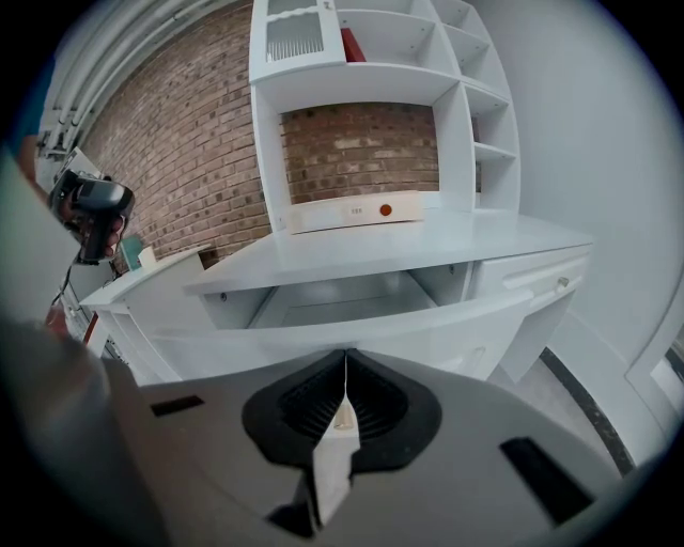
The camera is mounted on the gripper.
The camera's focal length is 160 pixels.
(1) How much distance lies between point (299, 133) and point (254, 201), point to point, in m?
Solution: 0.398 m
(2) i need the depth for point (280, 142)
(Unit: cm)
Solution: 55.7 cm
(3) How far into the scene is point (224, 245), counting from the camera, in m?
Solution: 0.801 m
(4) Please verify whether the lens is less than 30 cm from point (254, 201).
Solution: no
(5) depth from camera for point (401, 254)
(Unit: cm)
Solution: 17.1 cm
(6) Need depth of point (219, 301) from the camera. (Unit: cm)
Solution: 22.8 cm
